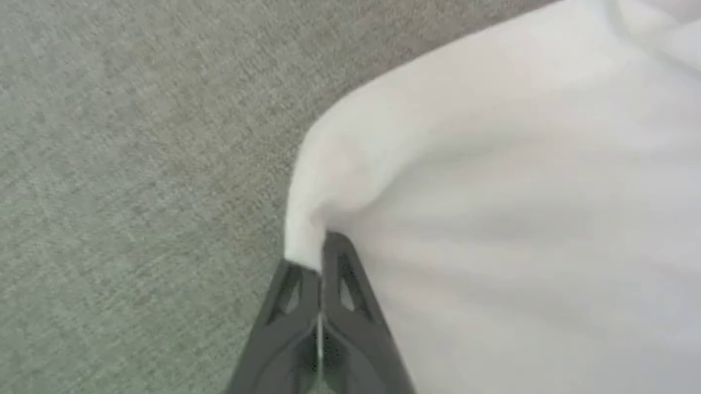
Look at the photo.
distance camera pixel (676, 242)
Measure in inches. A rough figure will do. 4 inches
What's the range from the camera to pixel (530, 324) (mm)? 102 millimeters
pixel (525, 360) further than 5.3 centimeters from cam yes
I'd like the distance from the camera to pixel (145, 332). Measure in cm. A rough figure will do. 11 centimeters
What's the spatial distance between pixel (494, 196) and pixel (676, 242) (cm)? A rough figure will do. 4 centimeters
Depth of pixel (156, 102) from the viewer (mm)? 116 millimeters
